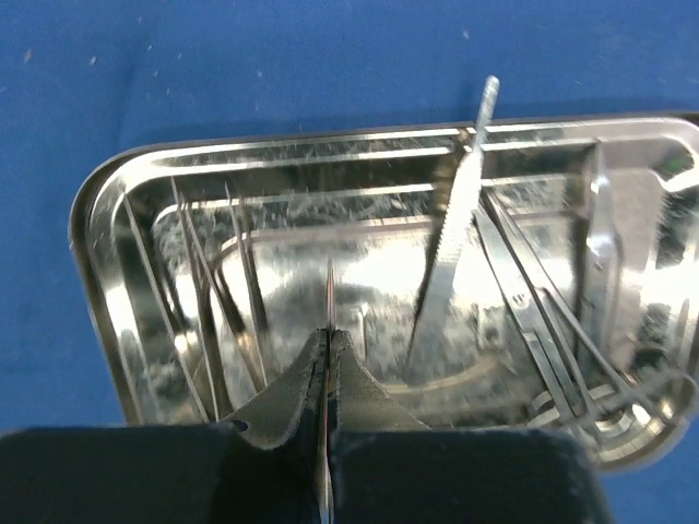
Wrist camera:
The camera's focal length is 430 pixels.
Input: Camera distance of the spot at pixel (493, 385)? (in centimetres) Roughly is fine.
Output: 19 cm
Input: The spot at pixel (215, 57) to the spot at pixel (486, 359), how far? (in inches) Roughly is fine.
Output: 6 in
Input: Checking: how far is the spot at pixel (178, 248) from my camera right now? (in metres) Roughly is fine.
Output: 0.15 m
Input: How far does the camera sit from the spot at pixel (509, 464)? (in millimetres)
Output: 32 mm
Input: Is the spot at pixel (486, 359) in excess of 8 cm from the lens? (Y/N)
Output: Y
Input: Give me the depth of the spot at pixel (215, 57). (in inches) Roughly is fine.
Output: 5 in
